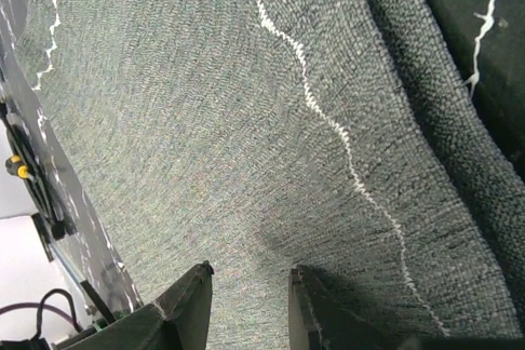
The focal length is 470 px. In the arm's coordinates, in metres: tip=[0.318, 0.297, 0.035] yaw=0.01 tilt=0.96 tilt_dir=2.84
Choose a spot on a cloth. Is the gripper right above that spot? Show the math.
Cloth: pixel (278, 146)
Spot straight below the gripper: (283, 255)
Gap right in the image ≈ -0.002 m
Gap up in the image ≈ 0.040 m
Image right, in the arm's axes = (cos(yaw), sin(yaw)) = (cos(0.01), sin(0.01)) = (1.000, 0.010)
Image up, in the arm's axes = (-sin(yaw), cos(yaw)) = (-0.010, 1.000)
Move = gap right * image right + gap up * image up = -0.002 * (1.000, 0.010) + 0.040 * (-0.010, 1.000) = (-0.002, 0.040) m
New position = tip + move = (0.318, 0.297) + (-0.002, 0.040) = (0.316, 0.337) m
Distance to move = sqrt((-0.002)^2 + 0.040^2) = 0.040 m
Lined up (within 0.02 m)? 0.040 >= 0.02, so no
